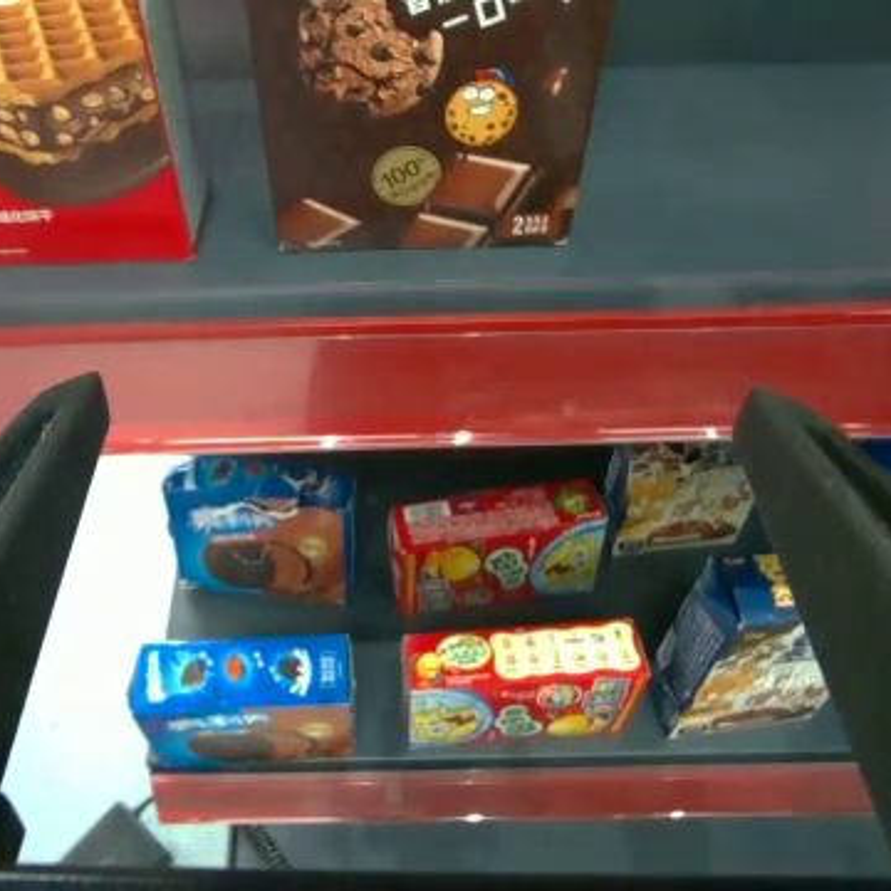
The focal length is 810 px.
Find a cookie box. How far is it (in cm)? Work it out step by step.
Location: (550, 679)
Endpoints: (408, 691), (648, 674)
Size in the image = √((648 - 408)² + (691 - 674)²) = 241 px
True size ≈ 14.7 cm
Distance from the camera = focal length · true size / size in the image = 810 · 14.7 / 241 = 49.4 cm
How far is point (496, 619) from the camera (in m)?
0.593
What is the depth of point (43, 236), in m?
0.242
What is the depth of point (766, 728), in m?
0.528
